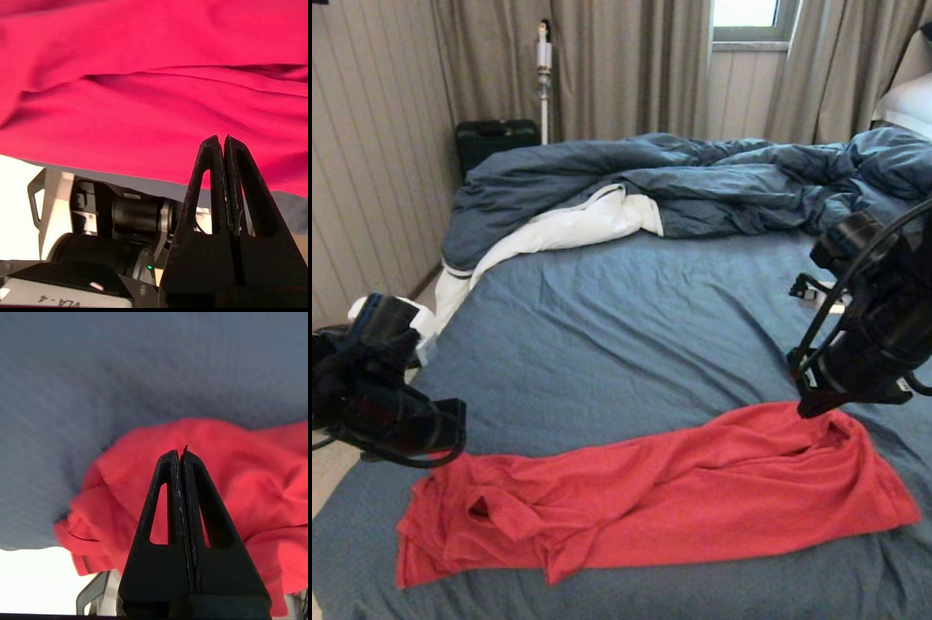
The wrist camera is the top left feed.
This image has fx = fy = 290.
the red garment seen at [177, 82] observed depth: 0.239 m
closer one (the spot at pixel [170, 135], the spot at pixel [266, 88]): the spot at pixel [266, 88]
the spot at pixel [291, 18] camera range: 0.188 m
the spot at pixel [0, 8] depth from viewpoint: 0.252 m
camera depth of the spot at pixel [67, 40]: 0.236 m
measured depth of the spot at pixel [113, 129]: 0.267 m
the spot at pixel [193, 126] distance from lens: 0.234 m
